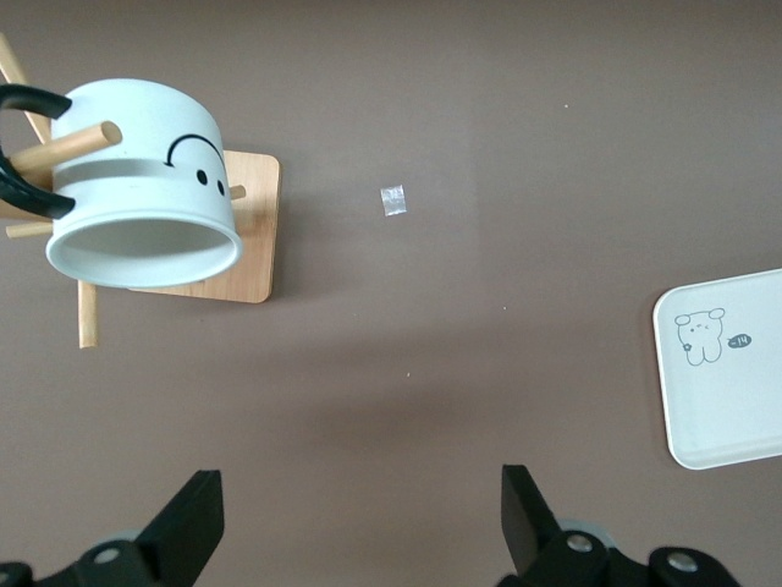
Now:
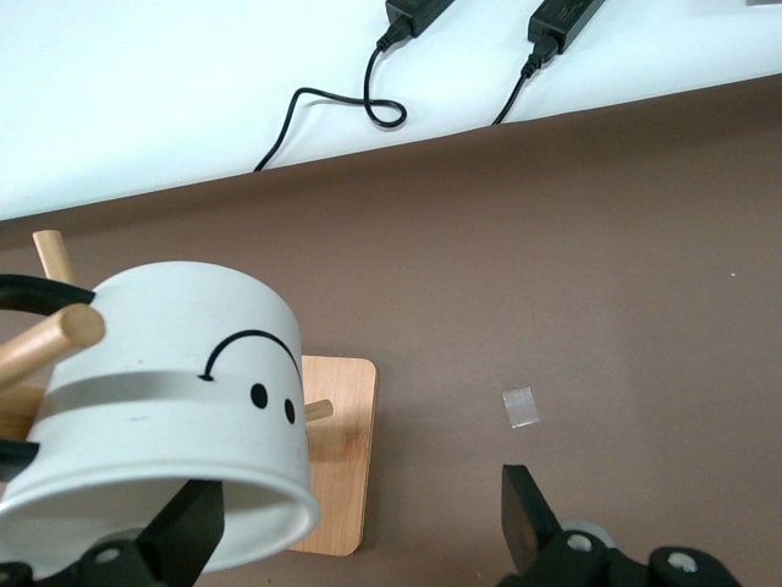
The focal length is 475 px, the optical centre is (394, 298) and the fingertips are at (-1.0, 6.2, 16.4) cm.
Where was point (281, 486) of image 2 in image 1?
[221, 227]
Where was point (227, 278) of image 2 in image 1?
[169, 94]
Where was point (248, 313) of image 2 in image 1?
[188, 122]
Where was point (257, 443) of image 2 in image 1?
[205, 204]
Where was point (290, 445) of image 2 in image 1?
[223, 207]
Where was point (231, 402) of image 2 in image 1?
[186, 180]
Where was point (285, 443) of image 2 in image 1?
[220, 205]
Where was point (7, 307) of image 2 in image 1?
[17, 109]
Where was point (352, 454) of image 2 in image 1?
[261, 231]
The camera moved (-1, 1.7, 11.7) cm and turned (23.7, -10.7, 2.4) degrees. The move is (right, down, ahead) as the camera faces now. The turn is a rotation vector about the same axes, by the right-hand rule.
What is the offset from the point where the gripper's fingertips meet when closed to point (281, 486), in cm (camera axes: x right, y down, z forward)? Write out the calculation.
Match in image 1: (221, 227)
Lens distortion: small
Corrected for the turn = (221, 227) rotated by (-23.7, 10.7, -2.4) degrees = (315, 432)
Parallax in y = 432 - 486 = -54 px
Pixels from centre = 432 - 298 = 134 px
Depth = (focal length * move down - pixels from centre * move ahead) / parallax = (475 * 1.7 - 134 * 11.7) / (-54) = (807.5 - 1567.8) / (-54) = -760.3 / (-54) = 14.1 cm
Right of the camera = (x - centre x) * depth / focal length = (281 - 394) * 14.1 / 475 = -3.4 cm
Down from the camera = (y - centre y) * depth / focal length = (486 - 298) * 14.1 / 475 = 5.6 cm
Offset = (right, down, depth) - fingertips = (-3.4, 5.6, 14.1) - (-1.0, 6.2, 16.4) = (-2.4, -0.6, -2.3) cm
If I closed now, would that point be between the fingertips? maybe
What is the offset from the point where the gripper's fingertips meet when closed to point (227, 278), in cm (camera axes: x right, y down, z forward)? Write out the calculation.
Match in image 1: (169, 94)
Lens distortion: too large to triangulate
Depth ≈ 17.9 cm
Right of the camera = (x - centre x) * depth / focal length = (227 - 394) * 17.9 / 475 = -6.3 cm
Down from the camera = (y - centre y) * depth / focal length = (278 - 298) * 17.9 / 475 = -0.8 cm
Offset = (right, down, depth) - fingertips = (-6.3, -0.8, 17.9) - (-1.0, 6.2, 16.4) = (-5.3, -7.0, 1.5) cm
If I closed now, would that point be between the fingertips? no
